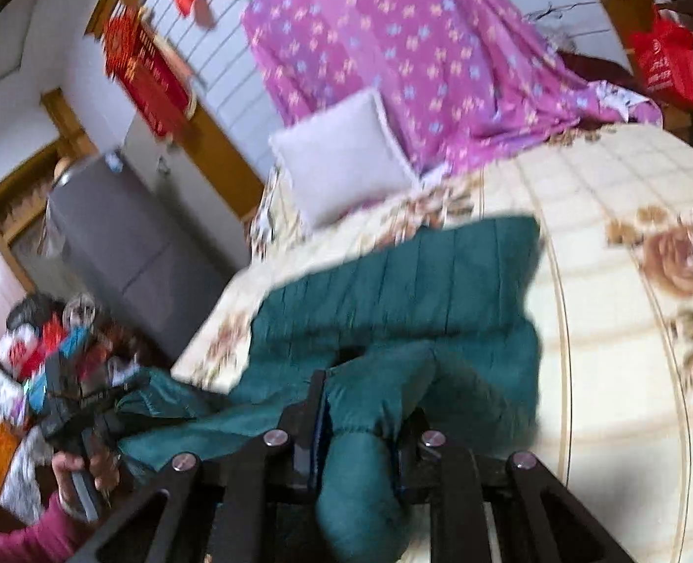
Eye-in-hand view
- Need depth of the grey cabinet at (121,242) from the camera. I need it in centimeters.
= 118.9
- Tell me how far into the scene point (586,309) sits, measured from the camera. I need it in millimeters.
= 220
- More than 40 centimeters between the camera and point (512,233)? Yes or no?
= No.
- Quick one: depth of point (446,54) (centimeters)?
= 70.7
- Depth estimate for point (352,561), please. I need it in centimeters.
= 5.0
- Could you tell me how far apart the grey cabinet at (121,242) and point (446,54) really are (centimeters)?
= 158.6
